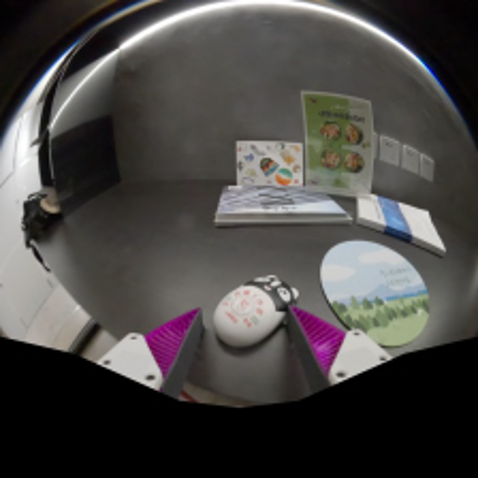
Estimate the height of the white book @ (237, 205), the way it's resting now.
0.018 m
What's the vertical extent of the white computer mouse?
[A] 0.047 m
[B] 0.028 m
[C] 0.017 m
[A]
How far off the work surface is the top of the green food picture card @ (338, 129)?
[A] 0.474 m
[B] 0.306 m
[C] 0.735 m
[B]
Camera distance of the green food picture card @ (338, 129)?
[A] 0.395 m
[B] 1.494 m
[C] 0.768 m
[A]
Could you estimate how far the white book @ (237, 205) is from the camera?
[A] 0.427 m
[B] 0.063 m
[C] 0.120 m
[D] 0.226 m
[A]
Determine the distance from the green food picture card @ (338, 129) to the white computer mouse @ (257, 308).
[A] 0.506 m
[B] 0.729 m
[A]
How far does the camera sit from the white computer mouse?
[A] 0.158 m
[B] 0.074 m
[A]
